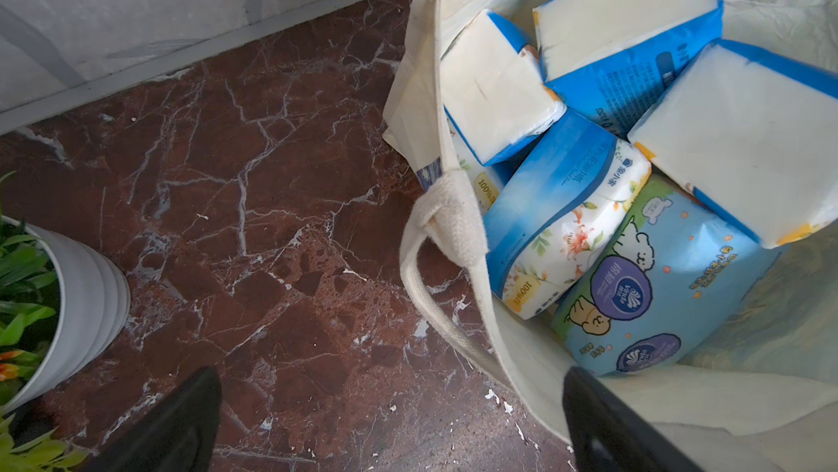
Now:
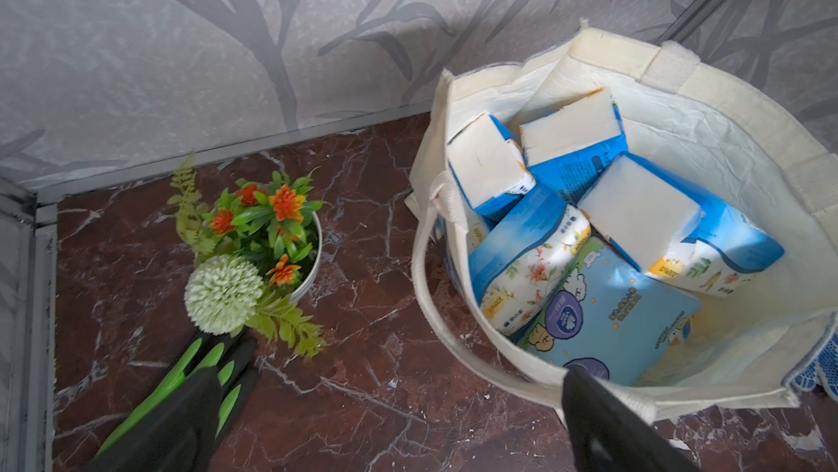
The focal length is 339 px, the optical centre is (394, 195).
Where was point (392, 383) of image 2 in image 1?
[266, 425]
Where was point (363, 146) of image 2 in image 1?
[191, 95]
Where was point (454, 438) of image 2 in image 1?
[353, 469]
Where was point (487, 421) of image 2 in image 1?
[394, 438]
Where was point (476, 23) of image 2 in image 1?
out of view
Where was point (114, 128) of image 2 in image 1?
out of view
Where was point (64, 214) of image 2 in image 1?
out of view
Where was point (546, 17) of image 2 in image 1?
out of view
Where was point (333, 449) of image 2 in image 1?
out of view
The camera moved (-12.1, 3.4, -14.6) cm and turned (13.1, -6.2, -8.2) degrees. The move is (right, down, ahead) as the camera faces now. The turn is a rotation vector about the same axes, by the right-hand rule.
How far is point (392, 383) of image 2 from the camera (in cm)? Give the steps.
Same point in image 1: (266, 425)
Lens distortion: small, but non-square pixels can throw off triangulation
Depth ≈ 42.9 cm
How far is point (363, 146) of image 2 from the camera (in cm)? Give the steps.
Same point in image 1: (191, 95)
Lens distortion: small
With the camera's turn undone = (191, 95) rotated by (-13.1, 6.2, 8.2) degrees = (255, 156)
Parallax in x = 255 - 363 = -108 px
Pixels from centre = 255 - 394 = -139 px
Depth = (focal length · move right - pixels from centre · move ahead) / parallax = (339 · (-12.1) - (-139) · (-14.6)) / (-108) = (-4101.9 - 2029.4) / (-108) = -6131.3 / (-108) = 56.8 cm
